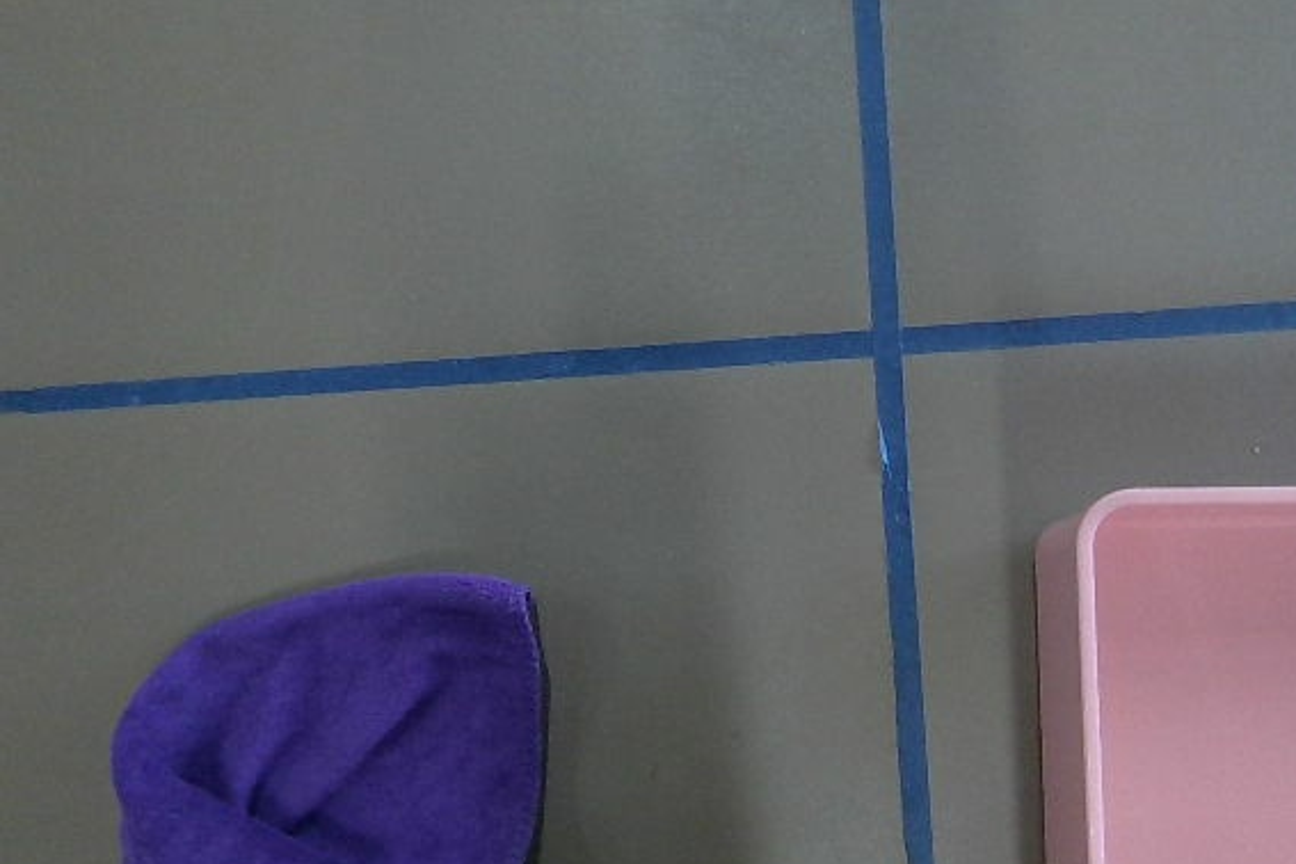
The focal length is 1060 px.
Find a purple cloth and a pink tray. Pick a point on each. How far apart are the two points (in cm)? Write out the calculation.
Purple cloth: at (328, 764), depth: about 39.0 cm
Pink tray: at (1251, 648), depth: about 37.0 cm
Offset across the image: about 33.4 cm
Depth offset = 39.0 - 37.0 = 2.0 cm
Straight-line distance = sqrt(offset across the image^2 + depth offset^2) = sqrt(33.4^2 + 2.0^2) = 33.5 cm
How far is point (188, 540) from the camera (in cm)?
40.8
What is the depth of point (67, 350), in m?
0.415
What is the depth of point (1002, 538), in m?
0.382
